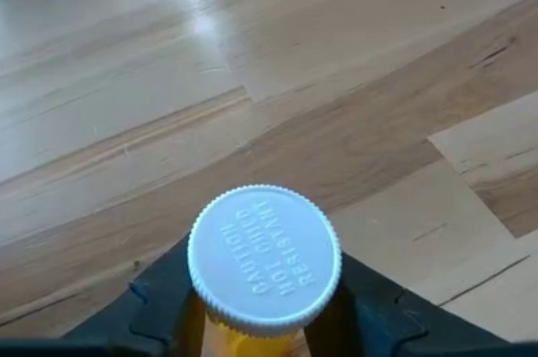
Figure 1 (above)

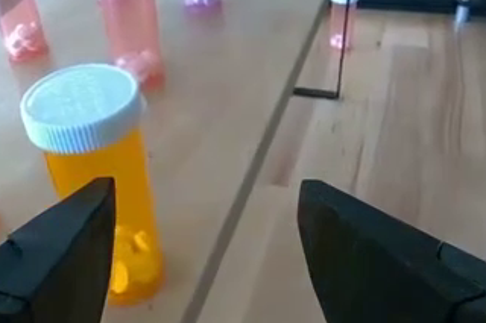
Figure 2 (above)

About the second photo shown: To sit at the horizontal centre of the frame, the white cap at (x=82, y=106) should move right.
